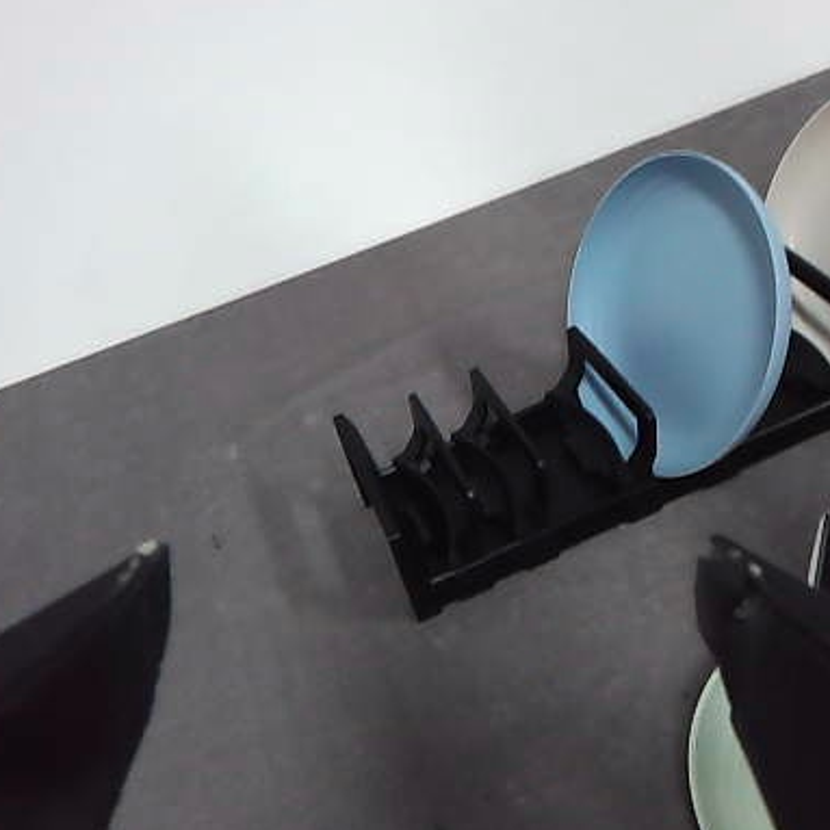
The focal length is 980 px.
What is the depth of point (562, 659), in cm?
55.9
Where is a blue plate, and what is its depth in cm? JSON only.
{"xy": [677, 280], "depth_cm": 62.7}
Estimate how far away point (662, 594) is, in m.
0.578
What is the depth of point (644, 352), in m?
0.649
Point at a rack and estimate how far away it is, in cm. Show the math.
Pixel: (475, 503)
Opposite edges: (590, 341), (665, 503)
Size in the image = √((665 - 590)² + (503 - 341)²) = 179 px
Real size ≈ 11.3 cm
Distance from the camera = focal length × real size / size in the image = 980 × 11.3 / 179 = 61.9 cm
